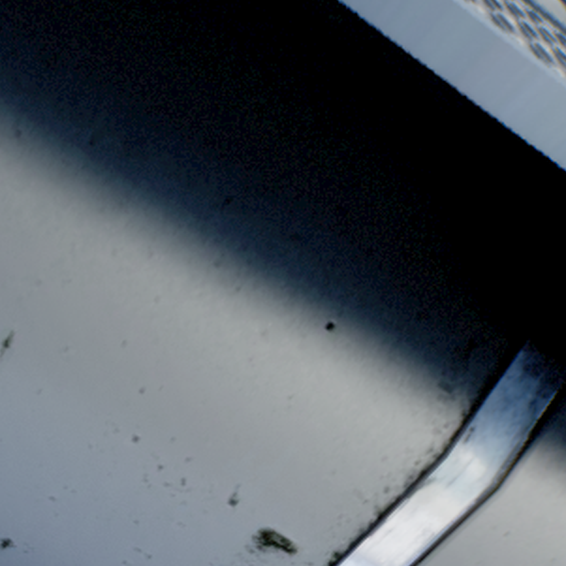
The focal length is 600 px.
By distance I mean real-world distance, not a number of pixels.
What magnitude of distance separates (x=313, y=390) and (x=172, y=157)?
47 centimetres

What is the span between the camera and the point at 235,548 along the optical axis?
3.91 ft

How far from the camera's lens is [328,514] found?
118 cm

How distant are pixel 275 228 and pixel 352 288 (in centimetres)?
17

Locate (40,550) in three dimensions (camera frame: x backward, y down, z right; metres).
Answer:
(-1.22, 0.60, -0.54)

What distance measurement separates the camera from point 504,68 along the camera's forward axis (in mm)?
708

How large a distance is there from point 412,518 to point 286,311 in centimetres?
49

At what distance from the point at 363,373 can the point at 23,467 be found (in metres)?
0.68

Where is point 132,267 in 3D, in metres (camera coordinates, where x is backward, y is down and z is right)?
(-0.99, -0.02, -0.25)

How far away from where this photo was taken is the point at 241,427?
1100mm

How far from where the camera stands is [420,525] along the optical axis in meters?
1.21

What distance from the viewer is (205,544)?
1.19 metres

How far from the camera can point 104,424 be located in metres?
1.06

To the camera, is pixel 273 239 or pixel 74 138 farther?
pixel 273 239

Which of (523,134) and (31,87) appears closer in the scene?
(523,134)

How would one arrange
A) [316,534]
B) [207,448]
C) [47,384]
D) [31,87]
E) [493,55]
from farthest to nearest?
1. [316,534]
2. [207,448]
3. [47,384]
4. [31,87]
5. [493,55]

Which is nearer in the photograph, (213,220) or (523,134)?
(523,134)

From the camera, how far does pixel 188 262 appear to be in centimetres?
101

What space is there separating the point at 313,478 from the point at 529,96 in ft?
2.41

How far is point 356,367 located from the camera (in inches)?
43.7

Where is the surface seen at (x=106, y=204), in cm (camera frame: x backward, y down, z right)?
(-97, -13, -29)

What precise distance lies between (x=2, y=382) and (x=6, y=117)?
1.51ft

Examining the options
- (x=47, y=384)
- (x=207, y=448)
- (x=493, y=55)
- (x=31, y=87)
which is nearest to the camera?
(x=493, y=55)
